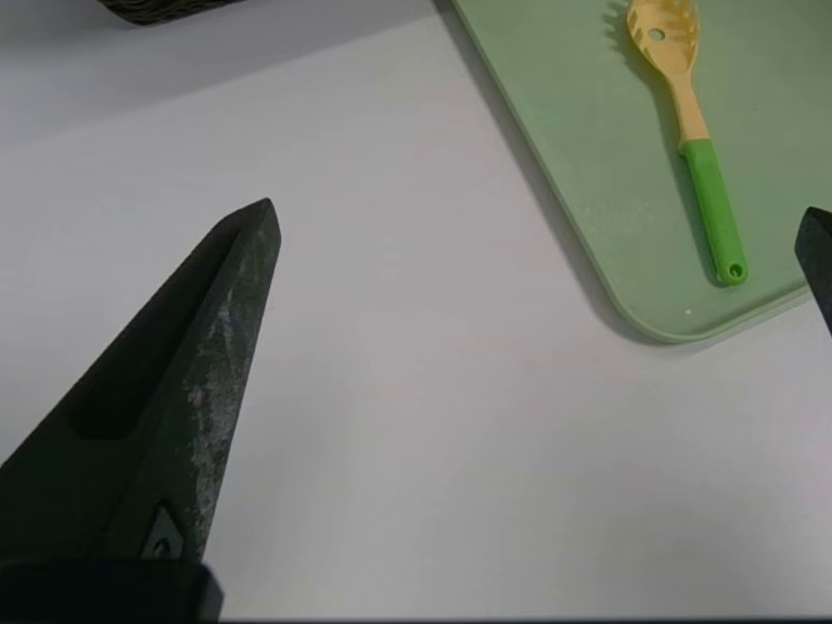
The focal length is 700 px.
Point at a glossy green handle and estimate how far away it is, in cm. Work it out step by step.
Location: (721, 228)
Edges: (695, 140), (737, 284)
Apparent size = √((737 − 695)² + (284 − 140)²) = 150 px
Actual size ≈ 7.5 cm
Distance = focal length × actual size / apparent size = 700 × 7.5 / 150 = 35.0 cm
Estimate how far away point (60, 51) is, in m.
0.369
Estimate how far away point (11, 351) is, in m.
0.307
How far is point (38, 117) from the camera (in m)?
0.353
